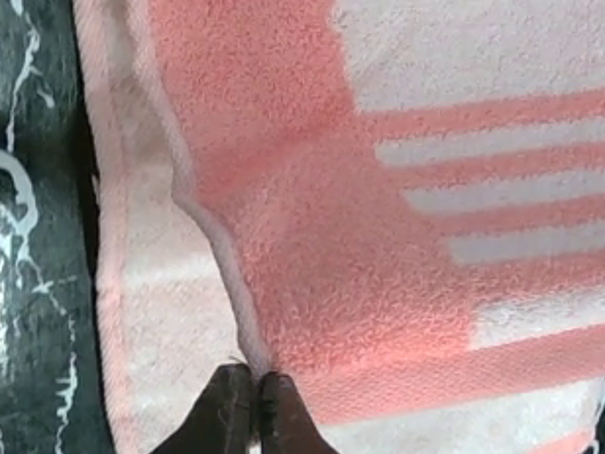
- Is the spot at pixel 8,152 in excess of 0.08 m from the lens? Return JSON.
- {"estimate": true}
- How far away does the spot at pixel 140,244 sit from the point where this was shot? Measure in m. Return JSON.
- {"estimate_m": 0.208}
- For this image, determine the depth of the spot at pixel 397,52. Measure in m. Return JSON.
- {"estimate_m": 0.211}
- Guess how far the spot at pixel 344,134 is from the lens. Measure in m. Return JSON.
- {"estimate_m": 0.204}
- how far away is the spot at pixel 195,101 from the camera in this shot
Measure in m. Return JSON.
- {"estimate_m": 0.193}
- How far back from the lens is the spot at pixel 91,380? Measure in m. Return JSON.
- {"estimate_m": 0.215}
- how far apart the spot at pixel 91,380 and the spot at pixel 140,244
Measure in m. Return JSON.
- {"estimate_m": 0.043}
